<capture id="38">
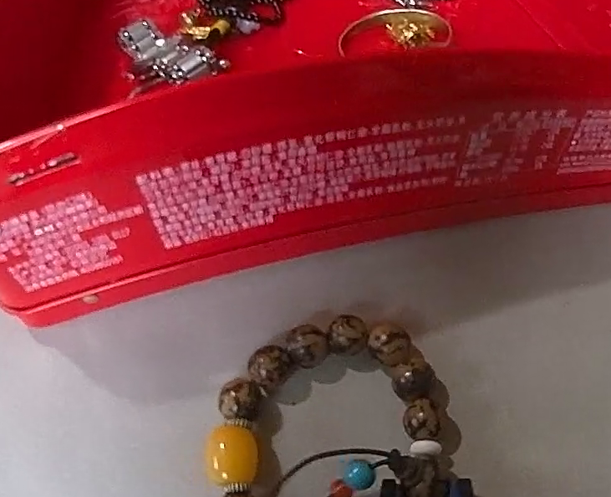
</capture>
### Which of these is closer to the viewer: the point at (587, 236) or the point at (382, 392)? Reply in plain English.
From the camera's viewpoint, the closer of the point at (587, 236) and the point at (382, 392) is the point at (382, 392).

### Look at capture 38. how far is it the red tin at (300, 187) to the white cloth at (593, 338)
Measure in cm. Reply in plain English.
The red tin at (300, 187) and the white cloth at (593, 338) are 9.6 cm apart.

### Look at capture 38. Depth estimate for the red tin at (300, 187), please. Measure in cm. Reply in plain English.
From the lens, the red tin at (300, 187) is about 13.1 cm away.

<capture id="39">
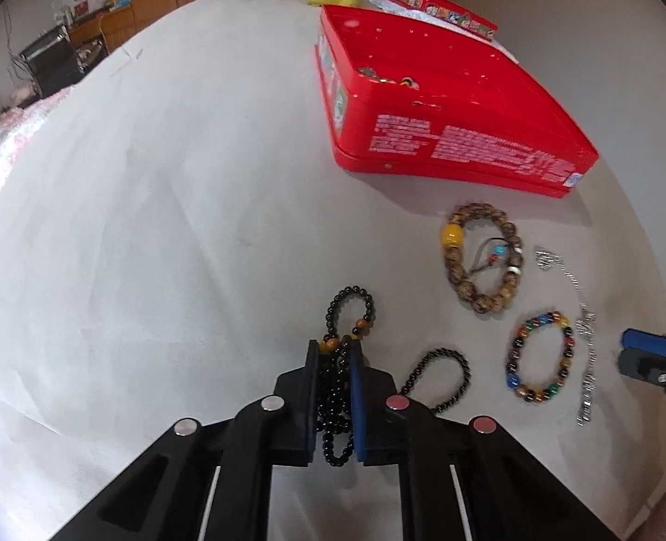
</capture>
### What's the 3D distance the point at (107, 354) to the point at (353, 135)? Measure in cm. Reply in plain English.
The point at (107, 354) and the point at (353, 135) sit about 18.1 cm from each other.

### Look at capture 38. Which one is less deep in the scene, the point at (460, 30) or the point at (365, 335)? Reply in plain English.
Between the point at (460, 30) and the point at (365, 335), the lens is nearest to the point at (365, 335).

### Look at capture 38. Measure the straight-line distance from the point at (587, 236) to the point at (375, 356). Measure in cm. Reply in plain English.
The real-world distance between the point at (587, 236) and the point at (375, 356) is approximately 8.8 cm.

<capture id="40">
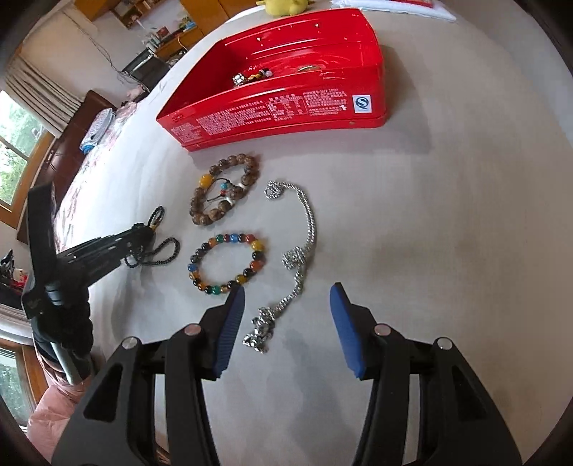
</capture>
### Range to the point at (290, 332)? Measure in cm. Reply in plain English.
The depth at the point at (290, 332) is 14.5 cm.

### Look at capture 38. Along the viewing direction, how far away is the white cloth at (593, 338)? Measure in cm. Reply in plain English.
The camera's distance to the white cloth at (593, 338) comes out to 13.5 cm.

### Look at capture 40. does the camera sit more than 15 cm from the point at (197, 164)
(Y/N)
Y

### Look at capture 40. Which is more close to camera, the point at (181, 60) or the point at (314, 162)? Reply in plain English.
Out of the point at (181, 60) and the point at (314, 162), closest to the camera is the point at (314, 162).

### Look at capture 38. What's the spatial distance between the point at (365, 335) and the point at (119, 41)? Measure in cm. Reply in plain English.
In the real scene, the point at (365, 335) and the point at (119, 41) are separated by 19.0 cm, point to point.

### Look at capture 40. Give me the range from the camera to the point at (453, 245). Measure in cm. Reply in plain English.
The distance between the lens and the point at (453, 245) is 12.5 cm.

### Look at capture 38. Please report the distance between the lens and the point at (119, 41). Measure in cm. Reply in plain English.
The camera is separated from the point at (119, 41) by 22.4 cm.

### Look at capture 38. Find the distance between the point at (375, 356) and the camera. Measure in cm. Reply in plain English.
The range from the camera to the point at (375, 356) is 13.3 cm.

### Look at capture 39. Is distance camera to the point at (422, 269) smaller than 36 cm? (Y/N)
Y

